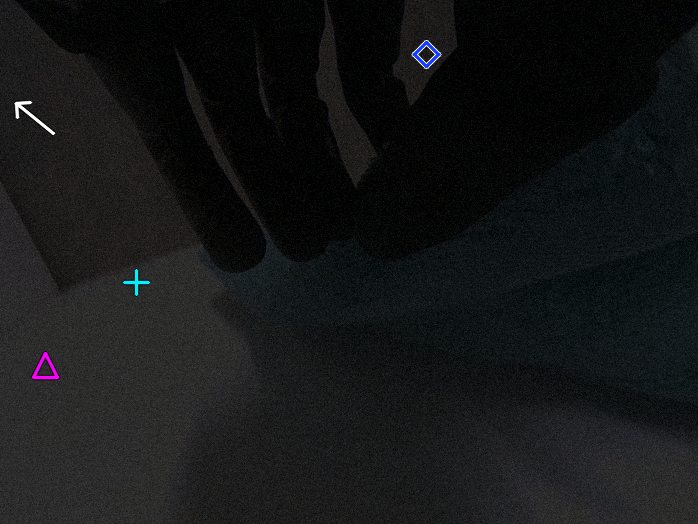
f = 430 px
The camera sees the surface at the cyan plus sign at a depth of 50.1 cm.
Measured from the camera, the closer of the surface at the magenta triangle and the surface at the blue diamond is the surface at the magenta triangle.
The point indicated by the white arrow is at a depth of 52.5 cm.
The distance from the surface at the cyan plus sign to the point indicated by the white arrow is 27.4 cm.
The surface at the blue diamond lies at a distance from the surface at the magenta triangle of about 58.6 cm.
